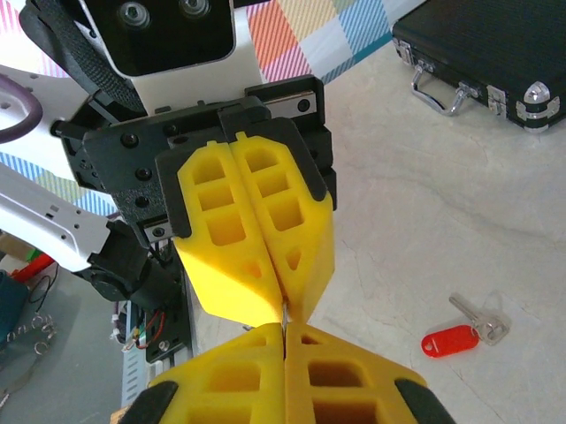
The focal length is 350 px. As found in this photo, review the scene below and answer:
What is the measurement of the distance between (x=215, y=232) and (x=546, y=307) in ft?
1.036

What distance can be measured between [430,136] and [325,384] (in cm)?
45.4

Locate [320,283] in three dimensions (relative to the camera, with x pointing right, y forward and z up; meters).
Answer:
(0.013, 0.105, -0.021)

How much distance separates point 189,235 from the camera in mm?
101

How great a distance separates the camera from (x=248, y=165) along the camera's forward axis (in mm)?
116

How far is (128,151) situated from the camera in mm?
132

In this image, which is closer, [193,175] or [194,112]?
[193,175]

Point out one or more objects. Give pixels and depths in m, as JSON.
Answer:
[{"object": "key", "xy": [447, 342], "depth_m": 0.307}]

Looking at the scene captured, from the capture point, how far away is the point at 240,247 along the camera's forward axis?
0.100 m

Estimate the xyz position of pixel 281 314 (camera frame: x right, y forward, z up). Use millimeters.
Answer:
(1, 94, -27)

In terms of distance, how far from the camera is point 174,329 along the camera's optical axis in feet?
1.537

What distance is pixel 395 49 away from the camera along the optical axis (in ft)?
2.040

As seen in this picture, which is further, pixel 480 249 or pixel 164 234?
pixel 480 249

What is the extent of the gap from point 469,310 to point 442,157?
19.7 cm

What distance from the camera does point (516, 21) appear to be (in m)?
0.410

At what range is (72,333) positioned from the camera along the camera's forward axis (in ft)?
1.954

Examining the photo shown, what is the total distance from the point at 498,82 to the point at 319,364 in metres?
0.425

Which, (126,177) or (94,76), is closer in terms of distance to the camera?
(126,177)
